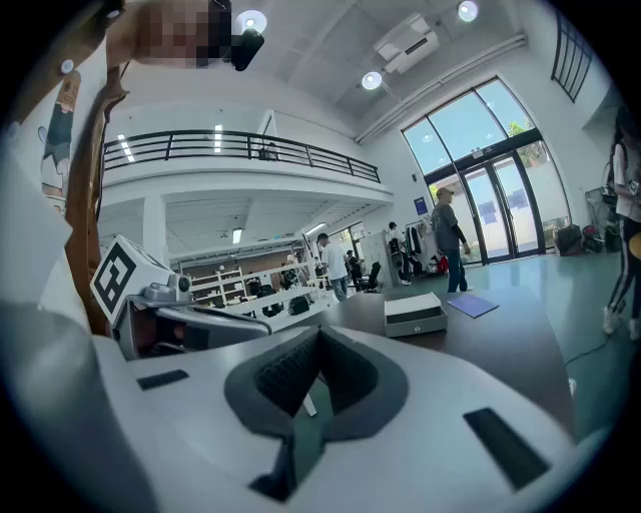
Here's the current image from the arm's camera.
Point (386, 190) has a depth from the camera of 158.9 in.
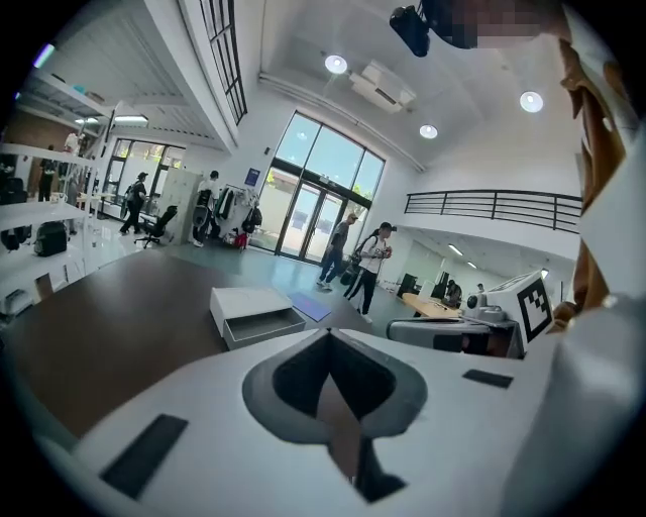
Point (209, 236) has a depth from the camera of 133.6 in.
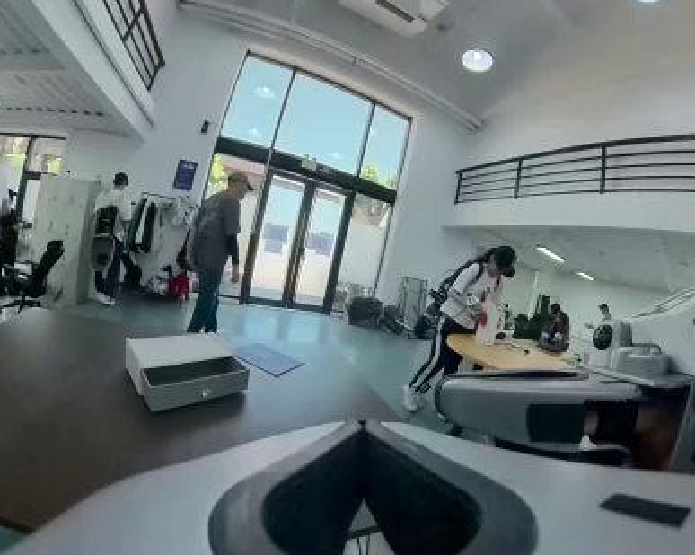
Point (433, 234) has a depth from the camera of 221.4 in.
